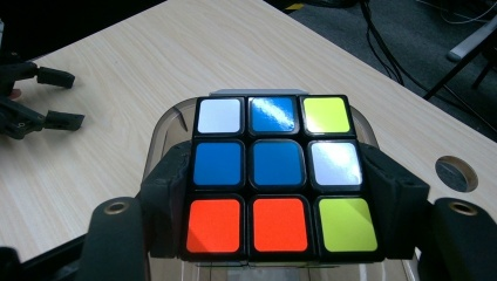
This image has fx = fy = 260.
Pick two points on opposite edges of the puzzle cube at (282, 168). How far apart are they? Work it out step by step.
Physical size ≈ 6.0 cm
Edges: (282, 95), (282, 265)
Apparent size = 265 - 95 = 170 px
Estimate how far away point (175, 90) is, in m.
0.377
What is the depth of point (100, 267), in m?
0.047
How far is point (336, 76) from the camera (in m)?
0.397
